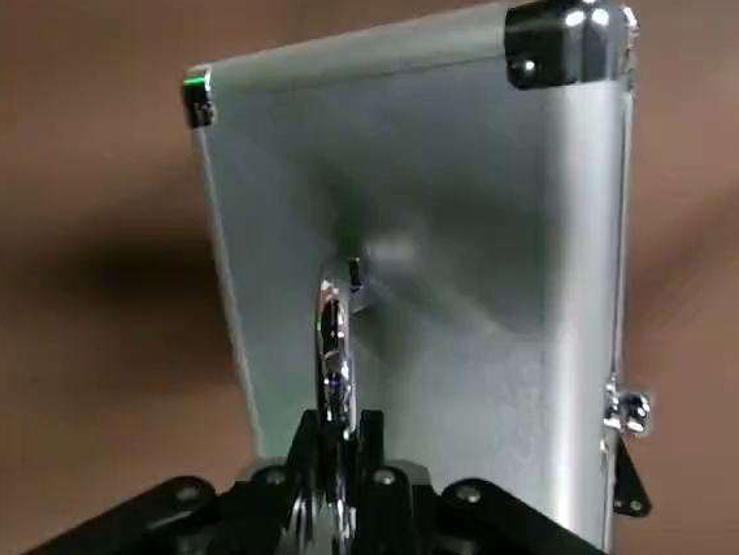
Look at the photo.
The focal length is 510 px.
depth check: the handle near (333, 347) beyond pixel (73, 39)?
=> nope
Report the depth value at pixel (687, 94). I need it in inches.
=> 14.7 inches
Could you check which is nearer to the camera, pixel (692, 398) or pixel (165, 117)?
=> pixel (165, 117)
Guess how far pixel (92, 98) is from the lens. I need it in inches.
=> 12.9 inches
